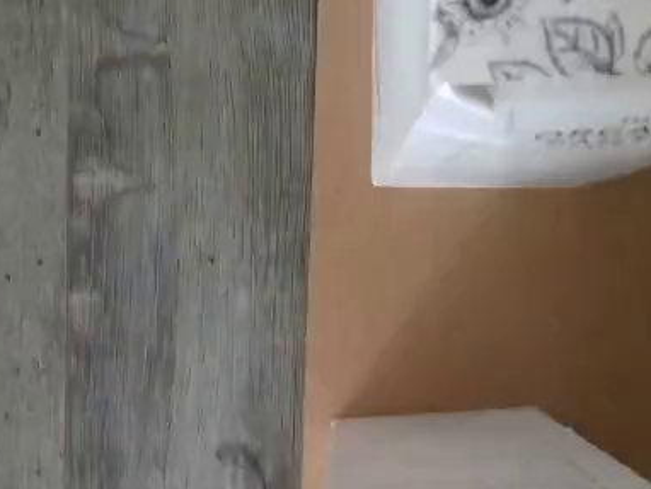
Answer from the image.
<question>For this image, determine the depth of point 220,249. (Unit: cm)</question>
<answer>39.4 cm.</answer>
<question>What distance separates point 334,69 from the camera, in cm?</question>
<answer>32.6 cm.</answer>
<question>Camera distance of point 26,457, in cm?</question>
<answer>39.0 cm.</answer>
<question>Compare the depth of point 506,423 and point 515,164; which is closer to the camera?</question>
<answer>Point 515,164.</answer>
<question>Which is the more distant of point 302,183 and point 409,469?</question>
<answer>Point 302,183.</answer>
